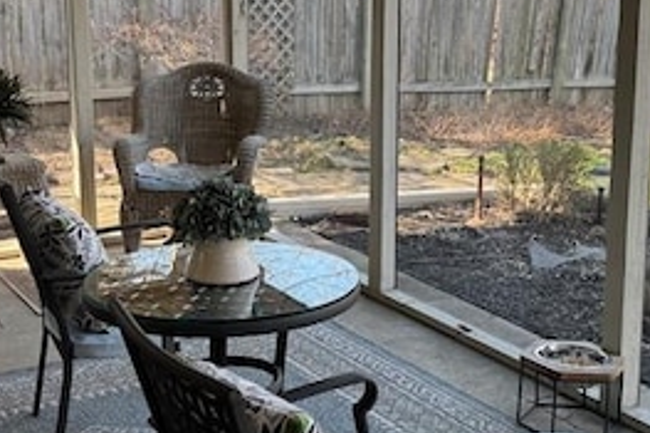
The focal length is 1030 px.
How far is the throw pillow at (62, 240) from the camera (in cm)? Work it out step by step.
Endpoints: (36, 191), (81, 279)
Physical size ~ 29.3 cm
Apparent size = sqrt((81 - 36)**2 + (279 - 191)**2) = 99 px
Distance = focal length * physical size / apparent size = 1030 * 29.3 / 99 = 304.8 cm
